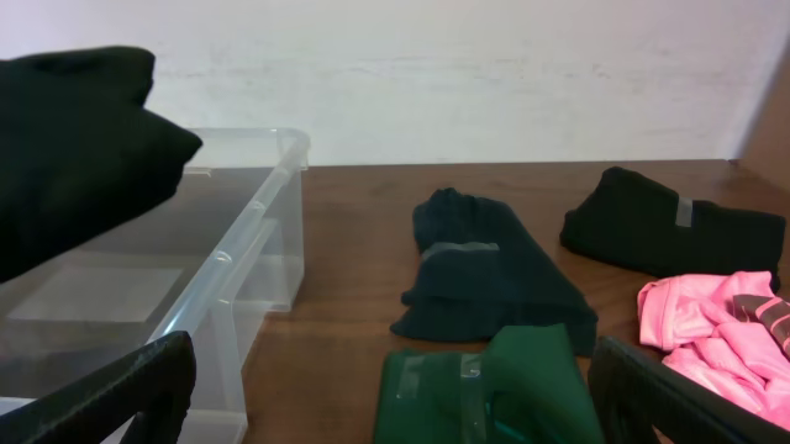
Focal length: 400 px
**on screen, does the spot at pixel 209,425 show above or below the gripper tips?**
below

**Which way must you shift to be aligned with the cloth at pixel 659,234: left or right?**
right

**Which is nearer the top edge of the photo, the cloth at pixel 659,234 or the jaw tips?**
the cloth at pixel 659,234

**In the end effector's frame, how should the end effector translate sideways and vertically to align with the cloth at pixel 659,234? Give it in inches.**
10 to the right and 4 down

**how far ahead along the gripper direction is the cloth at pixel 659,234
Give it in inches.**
11

